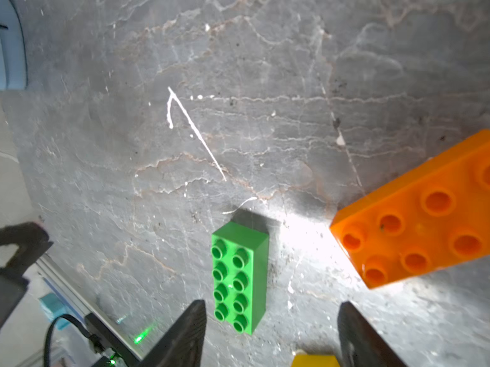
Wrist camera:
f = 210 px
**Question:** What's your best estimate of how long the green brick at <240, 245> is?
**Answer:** 6.6 cm

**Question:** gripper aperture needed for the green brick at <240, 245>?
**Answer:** 3.4 cm

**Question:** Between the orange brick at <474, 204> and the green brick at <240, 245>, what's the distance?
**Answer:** 10.5 cm

